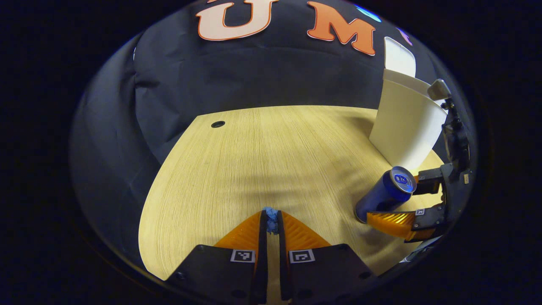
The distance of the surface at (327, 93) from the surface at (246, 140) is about 44.7 centimeters.
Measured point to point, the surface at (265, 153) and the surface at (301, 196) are 16.3 centimeters apart.
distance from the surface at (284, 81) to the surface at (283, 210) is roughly 51.2 centimeters
